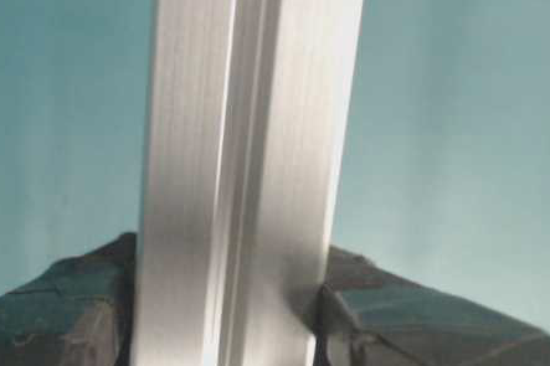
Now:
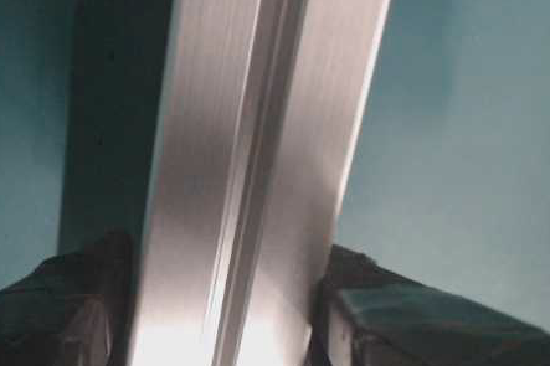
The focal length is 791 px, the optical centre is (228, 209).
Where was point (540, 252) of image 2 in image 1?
[412, 107]
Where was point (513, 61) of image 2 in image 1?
[387, 25]
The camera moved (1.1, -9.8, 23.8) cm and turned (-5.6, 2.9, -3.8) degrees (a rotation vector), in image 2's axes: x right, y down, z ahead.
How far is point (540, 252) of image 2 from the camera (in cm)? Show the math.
Match in image 1: (412, 107)
Lens distortion: small
With the camera's turn undone = (412, 107) rotated by (5.6, -2.9, 3.8) degrees = (382, 40)
Parallax in y = 40 - 252 = -212 px
Pixels from centre = 40 - 209 = -169 px
Depth = (focal length * move down - pixels from centre * move ahead) / parallax = (791 * (-9.8) - (-169) * 23.8) / (-212) = (-7751.8 - (-4022.2)) / (-212) = -3729.6 / (-212) = 17.6 cm
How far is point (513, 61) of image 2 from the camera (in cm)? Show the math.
Match in image 1: (387, 25)
Lens distortion: small
With the camera's turn undone = (387, 25) rotated by (5.6, -2.9, 3.8) degrees = (364, -46)
Parallax in x = 364 - 513 = -149 px
Pixels from centre = 364 - 228 = 136 px
Depth = (focal length * move right - pixels from centre * move ahead) / parallax = (791 * 1.1 - 136 * 23.8) / (-149) = (870.1 - 3236.8) / (-149) = -2366.7 / (-149) = 15.9 cm
